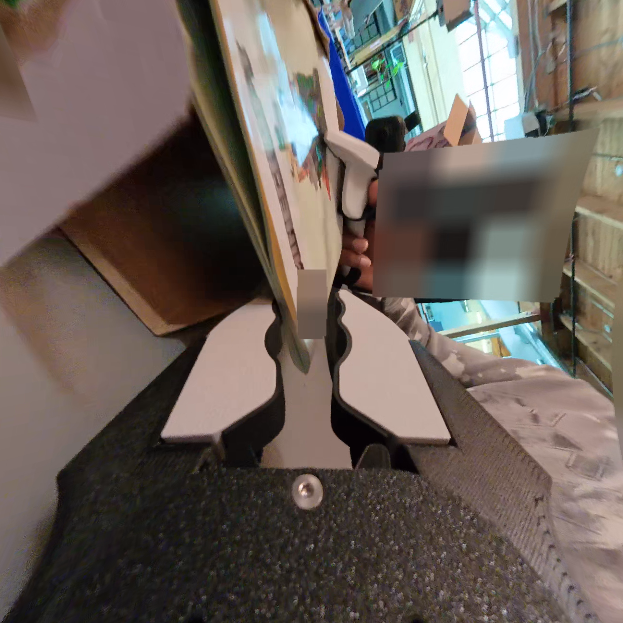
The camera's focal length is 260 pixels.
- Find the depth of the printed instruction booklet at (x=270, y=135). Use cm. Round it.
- 10 cm
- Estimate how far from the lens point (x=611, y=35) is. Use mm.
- 2928 mm
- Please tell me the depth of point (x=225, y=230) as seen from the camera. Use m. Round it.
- 0.17 m
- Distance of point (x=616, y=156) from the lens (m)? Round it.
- 3.28 m
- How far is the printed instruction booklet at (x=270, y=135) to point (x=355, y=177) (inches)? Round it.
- 6 in
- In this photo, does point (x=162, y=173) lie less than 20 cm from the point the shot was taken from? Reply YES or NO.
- YES
